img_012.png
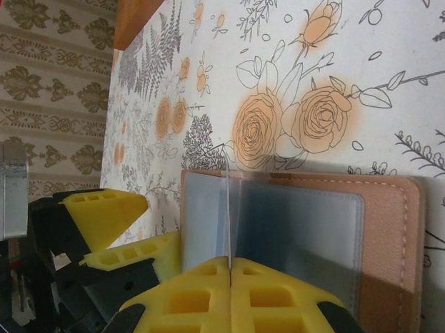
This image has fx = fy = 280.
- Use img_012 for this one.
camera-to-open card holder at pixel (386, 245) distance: 7.6 centimetres
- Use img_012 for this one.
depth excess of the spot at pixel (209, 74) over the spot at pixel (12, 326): 5.8 centimetres
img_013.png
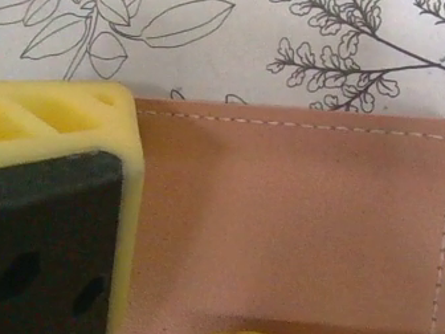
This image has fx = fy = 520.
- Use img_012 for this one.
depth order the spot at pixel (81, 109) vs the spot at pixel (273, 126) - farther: The spot at pixel (81, 109)
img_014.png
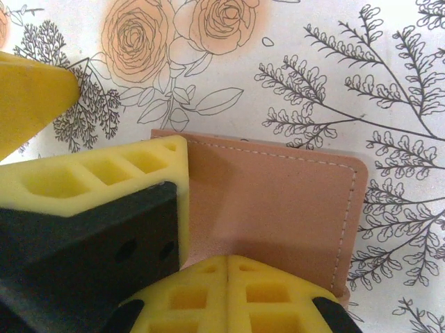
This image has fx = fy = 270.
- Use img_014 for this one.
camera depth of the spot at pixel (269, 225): 9.3 centimetres
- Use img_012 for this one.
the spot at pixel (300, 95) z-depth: 11.7 centimetres
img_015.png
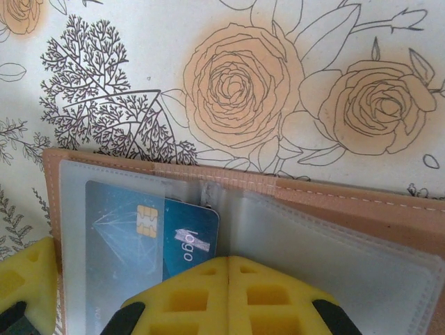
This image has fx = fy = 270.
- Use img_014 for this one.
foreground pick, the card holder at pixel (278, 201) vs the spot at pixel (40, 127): The card holder at pixel (278, 201)
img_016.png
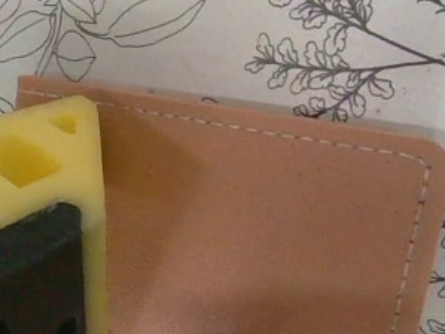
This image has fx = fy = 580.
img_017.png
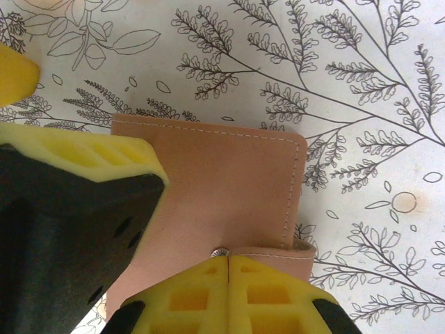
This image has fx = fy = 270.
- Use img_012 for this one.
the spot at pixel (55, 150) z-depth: 59.6 centimetres
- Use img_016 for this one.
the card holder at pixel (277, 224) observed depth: 10.0 centimetres
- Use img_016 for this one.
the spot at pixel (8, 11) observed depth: 11.8 centimetres
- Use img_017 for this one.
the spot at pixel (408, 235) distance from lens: 11.0 centimetres
